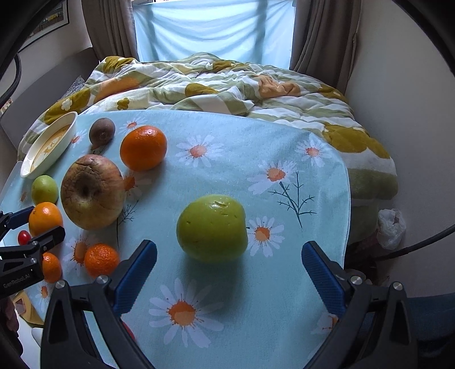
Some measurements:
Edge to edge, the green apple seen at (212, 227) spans 0.049m.
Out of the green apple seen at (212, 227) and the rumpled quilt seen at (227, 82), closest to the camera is the green apple.
